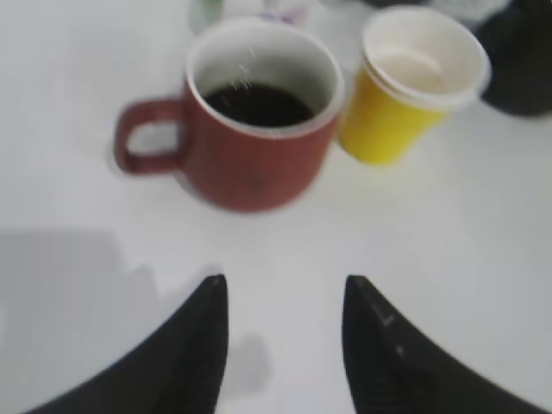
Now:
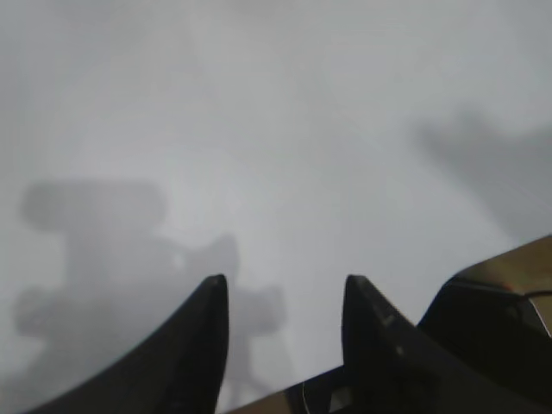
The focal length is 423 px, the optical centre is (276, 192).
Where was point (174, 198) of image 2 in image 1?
out of view
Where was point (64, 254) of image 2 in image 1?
out of view
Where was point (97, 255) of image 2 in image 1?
out of view
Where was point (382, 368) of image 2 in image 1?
on the gripper
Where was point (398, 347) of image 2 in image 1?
on the gripper
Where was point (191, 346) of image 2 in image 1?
on the gripper
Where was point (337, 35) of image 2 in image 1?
hidden
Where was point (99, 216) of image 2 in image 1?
out of view
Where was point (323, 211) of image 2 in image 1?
out of view
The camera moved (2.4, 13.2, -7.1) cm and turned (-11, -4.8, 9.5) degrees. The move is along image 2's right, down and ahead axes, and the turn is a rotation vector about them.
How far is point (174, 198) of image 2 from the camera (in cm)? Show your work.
In image 1: out of view, so can't triangulate
Depth by eye ≈ 26.7 cm
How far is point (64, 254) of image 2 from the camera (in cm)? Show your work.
In image 1: out of view, so can't triangulate
Depth by eye ≈ 25.6 cm
